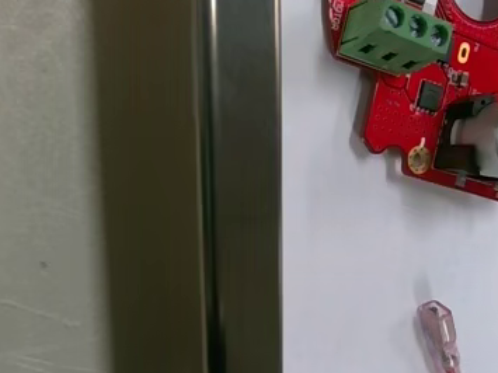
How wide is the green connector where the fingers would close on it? 20 mm.
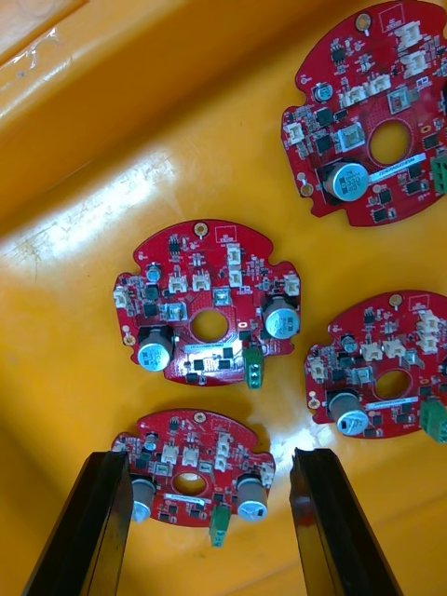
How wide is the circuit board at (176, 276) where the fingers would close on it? 88 mm.
